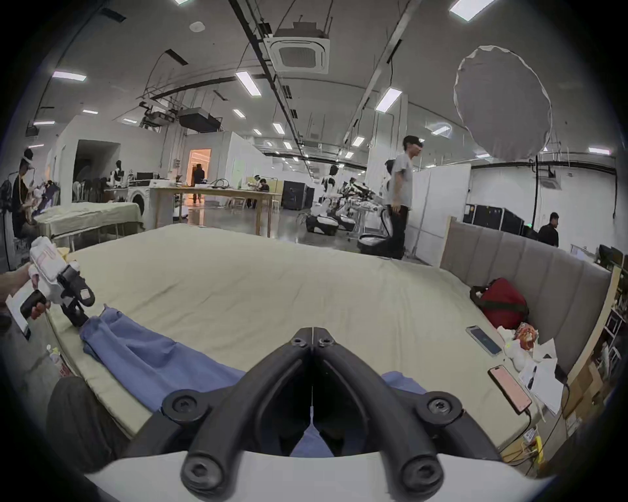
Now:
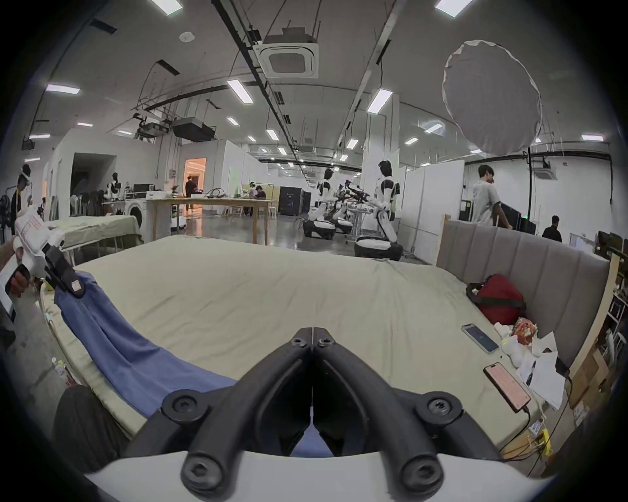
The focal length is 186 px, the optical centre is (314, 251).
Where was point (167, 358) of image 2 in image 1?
[169, 350]
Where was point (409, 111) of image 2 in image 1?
[416, 112]
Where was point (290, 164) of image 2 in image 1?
[295, 158]
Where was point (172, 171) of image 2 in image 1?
[176, 161]
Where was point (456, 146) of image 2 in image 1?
[462, 149]
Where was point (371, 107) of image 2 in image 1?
[379, 106]
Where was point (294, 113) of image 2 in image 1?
[302, 108]
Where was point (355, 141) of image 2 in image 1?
[361, 139]
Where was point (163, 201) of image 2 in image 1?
[167, 190]
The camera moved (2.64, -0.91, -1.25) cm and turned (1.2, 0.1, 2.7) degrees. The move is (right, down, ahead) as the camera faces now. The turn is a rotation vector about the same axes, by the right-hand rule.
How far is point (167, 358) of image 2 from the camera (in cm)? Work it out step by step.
In image 1: (169, 350)
Lens distortion: too large to triangulate
Depth ≈ 23.1 cm
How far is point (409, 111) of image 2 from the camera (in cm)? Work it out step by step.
In image 1: (416, 112)
Lens distortion: too large to triangulate
Depth ≈ 507.0 cm
